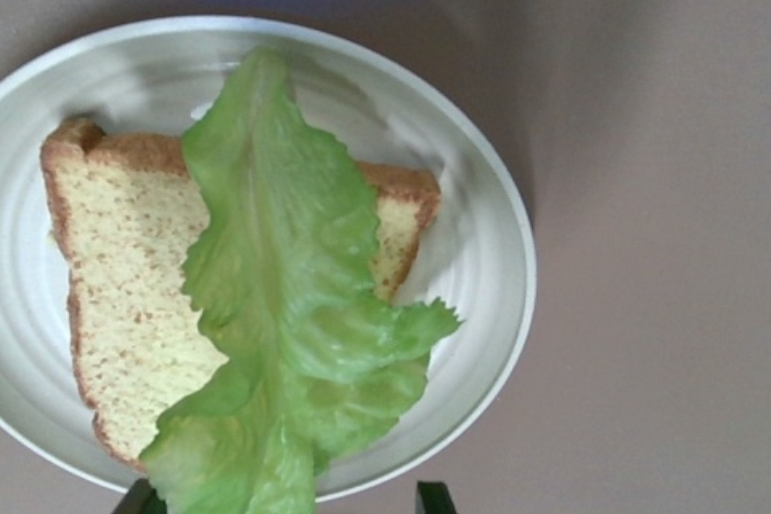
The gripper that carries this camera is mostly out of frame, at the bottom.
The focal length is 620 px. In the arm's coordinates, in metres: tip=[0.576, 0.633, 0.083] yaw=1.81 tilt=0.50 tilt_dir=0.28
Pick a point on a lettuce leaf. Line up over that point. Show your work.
Lettuce leaf: pixel (323, 370)
Going straight down, the gripper lands at: (295, 502)
Error right in the image ≈ 0.009 m
Error up in the image ≈ 0.039 m
Image right, in the arm's axes = (cos(yaw), sin(yaw)) = (cos(1.81), sin(1.81)) = (-0.237, 0.972)
Image up, in the arm's axes = (-sin(yaw), cos(yaw)) = (-0.972, -0.237)
Move = error right * image right + error up * image up = 0.009 * (-0.237, 0.972) + 0.039 * (-0.972, -0.237) = (-0.040, 0.000) m
Target = tip + move = (0.576, 0.633) + (-0.040, 0.000) = (0.536, 0.633) m
Length of the move = sqrt((-0.040)^2 + 0.000^2) = 0.040 m
Lined up before moving (within 0.02 m)? 0.040 >= 0.02, so no
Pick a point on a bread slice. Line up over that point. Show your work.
Bread slice: pixel (124, 196)
Going straight down, the gripper lands at: (295, 502)
Error right in the image ≈ -0.048 m
Error up in the image ≈ 0.061 m
Image right, in the arm's axes = (cos(yaw), sin(yaw)) = (cos(1.81), sin(1.81)) = (-0.237, 0.972)
Image up, in the arm's axes = (-sin(yaw), cos(yaw)) = (-0.972, -0.237)
Move = error right * image right + error up * image up = -0.048 * (-0.237, 0.972) + 0.061 * (-0.972, -0.237) = (-0.048, -0.061) m
Target = tip + move = (0.576, 0.633) + (-0.048, -0.061) = (0.528, 0.572) m
Length of the move = sqrt((-0.048)^2 + (-0.061)^2) = 0.078 m
Lined up before moving (within 0.02 m)? 0.078 >= 0.02, so no
